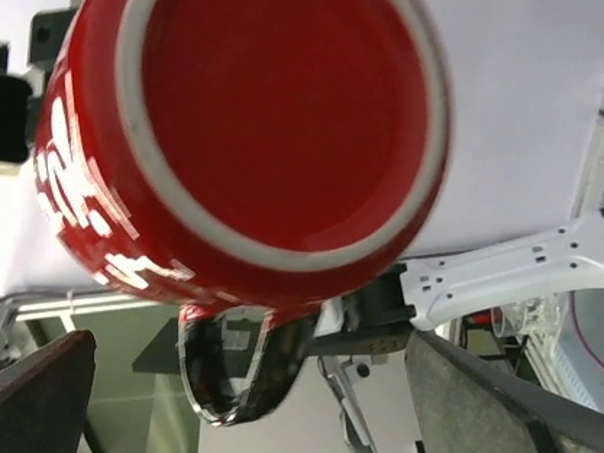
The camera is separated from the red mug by 109mm.
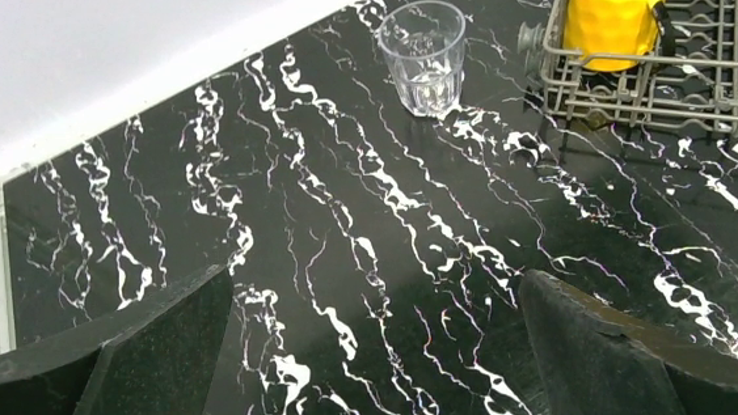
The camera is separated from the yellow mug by 459mm.
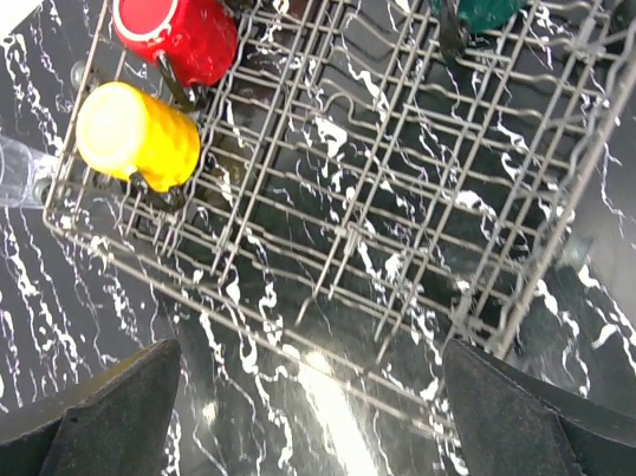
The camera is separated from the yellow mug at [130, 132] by 412mm.
